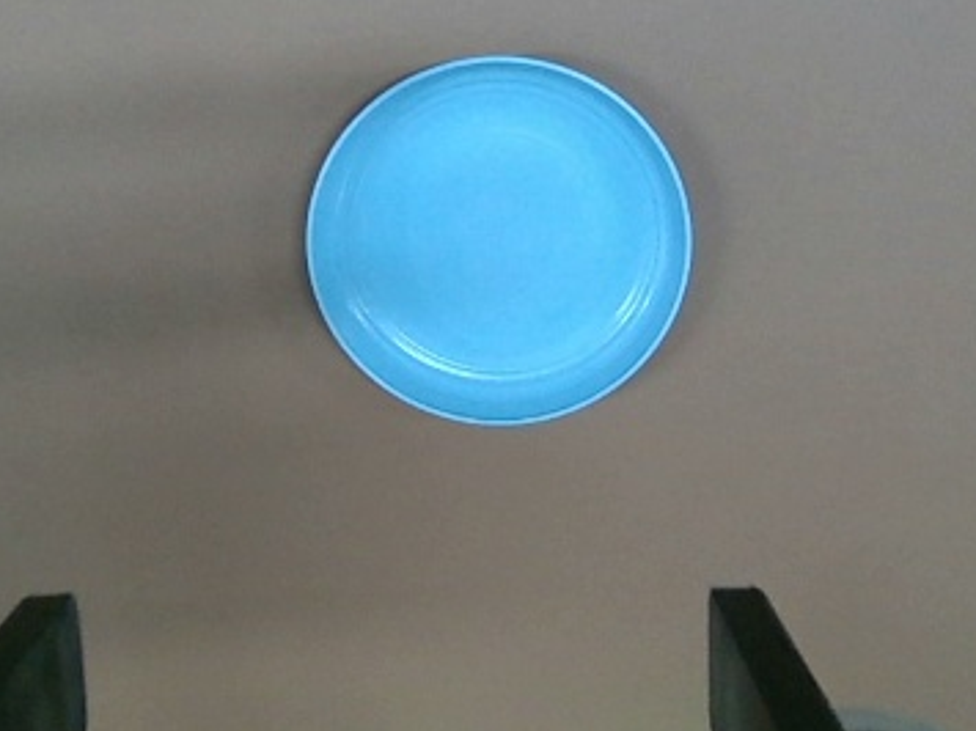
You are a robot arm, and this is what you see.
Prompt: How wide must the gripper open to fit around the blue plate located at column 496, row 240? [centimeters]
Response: 20.0 cm

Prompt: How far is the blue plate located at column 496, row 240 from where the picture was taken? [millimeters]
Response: 566 mm

